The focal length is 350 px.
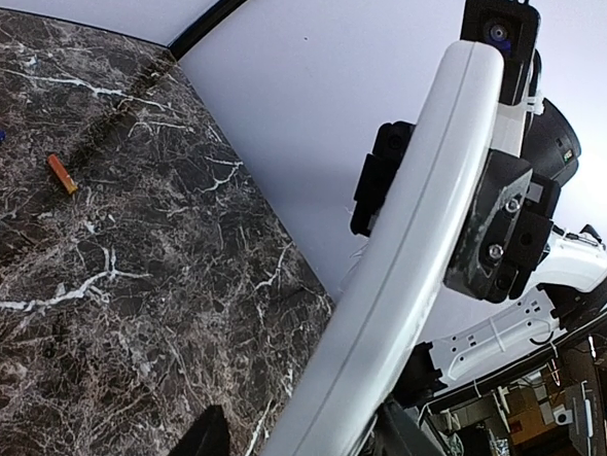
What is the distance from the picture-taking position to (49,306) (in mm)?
214

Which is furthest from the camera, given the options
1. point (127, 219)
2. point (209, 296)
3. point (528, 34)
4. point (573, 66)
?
point (573, 66)

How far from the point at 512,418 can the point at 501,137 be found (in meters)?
4.46

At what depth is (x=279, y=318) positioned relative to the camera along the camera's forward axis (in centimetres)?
48.3

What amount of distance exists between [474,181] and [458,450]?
3.86m

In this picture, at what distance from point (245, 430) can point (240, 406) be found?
0.088ft

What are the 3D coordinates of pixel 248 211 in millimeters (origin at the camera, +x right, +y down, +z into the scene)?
(-89, -27, 568)

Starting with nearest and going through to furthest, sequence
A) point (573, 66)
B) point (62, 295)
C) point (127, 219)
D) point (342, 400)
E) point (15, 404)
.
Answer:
point (342, 400), point (15, 404), point (62, 295), point (127, 219), point (573, 66)

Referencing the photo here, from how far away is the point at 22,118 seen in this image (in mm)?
256

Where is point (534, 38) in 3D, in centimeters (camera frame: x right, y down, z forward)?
(10.2, -8.3, 11.7)

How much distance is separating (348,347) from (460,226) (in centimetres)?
3.5

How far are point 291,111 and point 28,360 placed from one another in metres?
0.62

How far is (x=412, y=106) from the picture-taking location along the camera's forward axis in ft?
2.03

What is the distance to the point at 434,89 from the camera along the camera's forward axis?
79 mm

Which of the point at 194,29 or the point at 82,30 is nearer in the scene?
the point at 82,30

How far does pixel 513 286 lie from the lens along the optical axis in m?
0.16

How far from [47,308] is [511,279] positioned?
0.30 metres

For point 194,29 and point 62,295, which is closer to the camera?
point 62,295

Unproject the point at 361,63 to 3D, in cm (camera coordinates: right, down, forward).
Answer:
(11.3, -31.5, 62.3)

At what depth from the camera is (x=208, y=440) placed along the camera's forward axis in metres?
0.07

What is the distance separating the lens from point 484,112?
7.3 cm

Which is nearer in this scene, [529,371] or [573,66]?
[573,66]

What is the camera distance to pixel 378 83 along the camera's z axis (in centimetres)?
62.5
